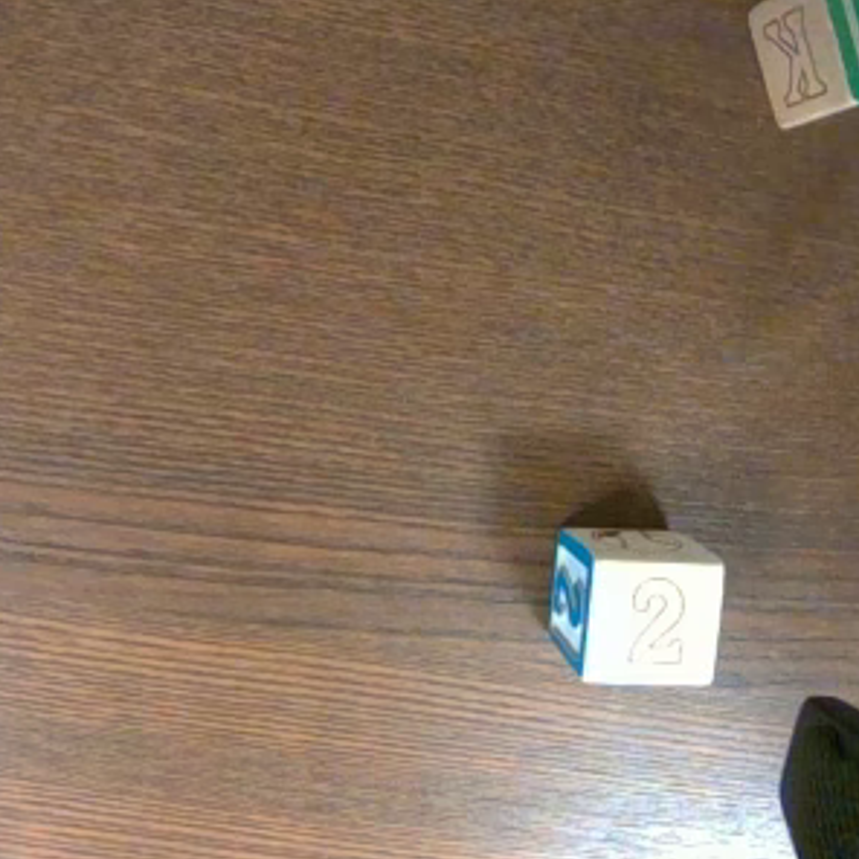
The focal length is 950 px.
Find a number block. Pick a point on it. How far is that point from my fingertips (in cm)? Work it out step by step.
Where the fingertips would meet: pixel (320, 757), depth ≈ 9.5 cm
Number block: pixel (634, 605), depth ≈ 21.1 cm
Ahead = object depth − fingertip depth = 21.1 − 9.5 = 11.6 cm
Right of the fingertips ≈ 6.9 cm
Down from the fingertips ≈ 0.7 cm
Straight-line distance = √(ahead² + right² + down²) = √(11.6² + 6.9² + 0.7²) = 13.5 cm
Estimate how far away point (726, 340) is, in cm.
23.6
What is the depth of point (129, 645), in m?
0.238
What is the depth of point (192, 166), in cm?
22.5
